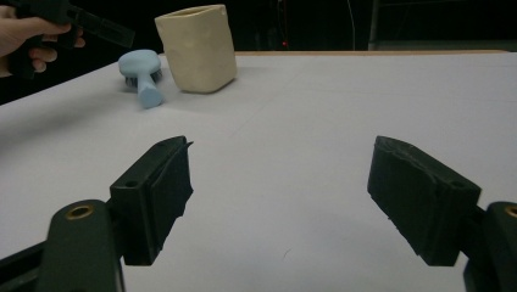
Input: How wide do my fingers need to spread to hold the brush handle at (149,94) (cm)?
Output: About 2.7 cm, judging by the image.
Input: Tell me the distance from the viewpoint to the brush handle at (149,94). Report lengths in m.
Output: Around 0.366 m.
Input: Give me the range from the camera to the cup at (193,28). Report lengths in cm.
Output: Roughly 33.3 cm from the viewpoint.
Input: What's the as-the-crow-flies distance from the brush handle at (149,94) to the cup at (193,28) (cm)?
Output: Estimated: 10.8 cm.
